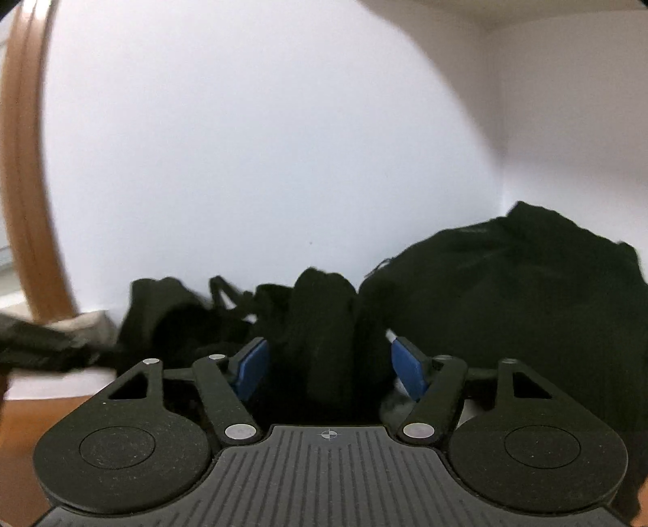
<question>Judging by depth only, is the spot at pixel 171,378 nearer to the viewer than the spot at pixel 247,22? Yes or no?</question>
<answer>Yes</answer>
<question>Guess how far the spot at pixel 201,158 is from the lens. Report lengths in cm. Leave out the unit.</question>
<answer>33.1</answer>
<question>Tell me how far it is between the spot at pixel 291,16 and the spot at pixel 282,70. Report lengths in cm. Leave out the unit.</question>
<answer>8.7</answer>
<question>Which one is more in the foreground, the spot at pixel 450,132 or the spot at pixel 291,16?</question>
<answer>spot at pixel 291,16</answer>
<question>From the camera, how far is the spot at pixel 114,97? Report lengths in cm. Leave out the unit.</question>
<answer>26.2</answer>
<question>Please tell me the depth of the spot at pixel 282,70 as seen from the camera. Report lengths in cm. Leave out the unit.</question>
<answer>32.6</answer>
